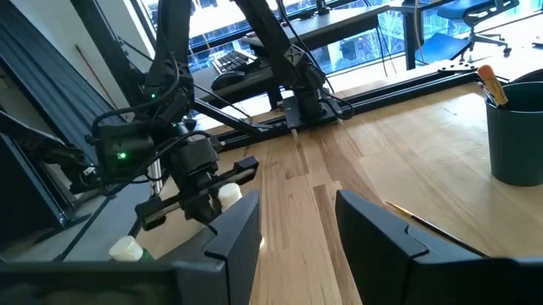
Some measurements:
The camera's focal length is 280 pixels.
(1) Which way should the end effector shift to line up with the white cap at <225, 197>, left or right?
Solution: left
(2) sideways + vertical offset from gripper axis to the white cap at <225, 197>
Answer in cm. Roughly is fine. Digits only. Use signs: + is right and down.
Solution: -8, 13
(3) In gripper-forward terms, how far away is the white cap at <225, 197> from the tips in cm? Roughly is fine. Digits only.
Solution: 23
